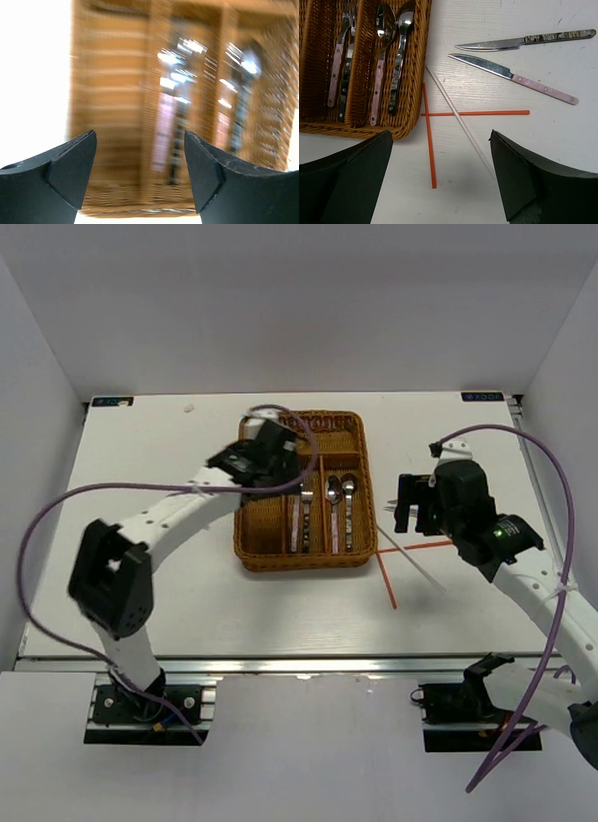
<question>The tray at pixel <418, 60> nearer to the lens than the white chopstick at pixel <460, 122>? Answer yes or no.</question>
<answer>Yes</answer>
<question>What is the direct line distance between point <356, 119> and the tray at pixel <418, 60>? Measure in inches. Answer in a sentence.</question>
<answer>The 3D distance between point <356, 119> and the tray at pixel <418, 60> comes to 5.6 in.</answer>
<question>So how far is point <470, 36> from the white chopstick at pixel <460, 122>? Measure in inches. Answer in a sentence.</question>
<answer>The estimated distance from the white chopstick at pixel <460, 122> to point <470, 36> is 6.0 in.</answer>
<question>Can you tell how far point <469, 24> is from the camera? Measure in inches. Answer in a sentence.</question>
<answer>From the viewpoint of this photo, point <469, 24> is 12.9 in away.</answer>
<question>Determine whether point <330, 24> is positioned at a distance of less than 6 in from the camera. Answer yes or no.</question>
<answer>No</answer>
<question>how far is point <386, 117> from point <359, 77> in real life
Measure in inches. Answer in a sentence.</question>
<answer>A string stretched from point <359, 77> to point <386, 117> would measure 3.2 in.</answer>
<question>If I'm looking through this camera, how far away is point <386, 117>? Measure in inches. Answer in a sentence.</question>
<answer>Judging by eye, point <386, 117> is 12.9 in from the camera.</answer>
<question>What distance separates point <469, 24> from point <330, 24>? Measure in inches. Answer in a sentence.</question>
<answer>The straight-line distance between point <469, 24> and point <330, 24> is 10.0 in.</answer>
